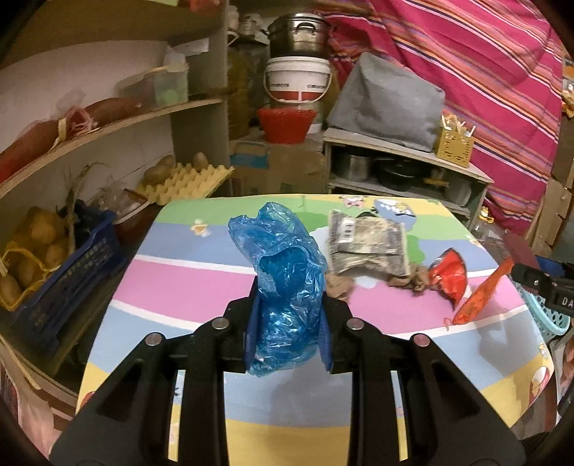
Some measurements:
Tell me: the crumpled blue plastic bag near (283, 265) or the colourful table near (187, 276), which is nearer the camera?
the crumpled blue plastic bag
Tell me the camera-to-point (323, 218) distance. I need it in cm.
43.1 centimetres
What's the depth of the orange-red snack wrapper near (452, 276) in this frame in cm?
25.5 centimetres
